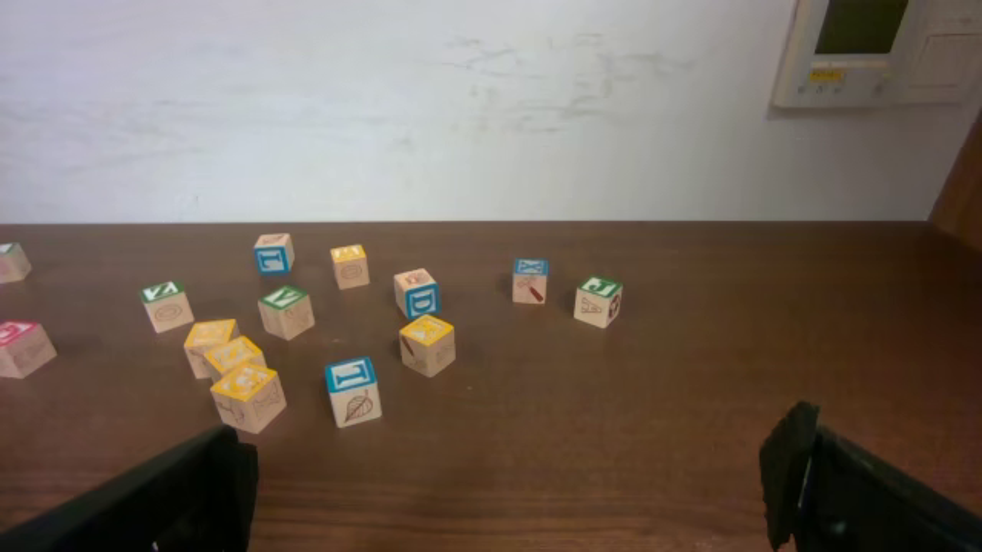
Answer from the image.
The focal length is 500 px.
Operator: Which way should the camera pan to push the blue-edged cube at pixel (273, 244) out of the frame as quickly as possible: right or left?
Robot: right
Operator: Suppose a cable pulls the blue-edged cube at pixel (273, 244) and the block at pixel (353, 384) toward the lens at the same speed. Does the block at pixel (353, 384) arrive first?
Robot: yes
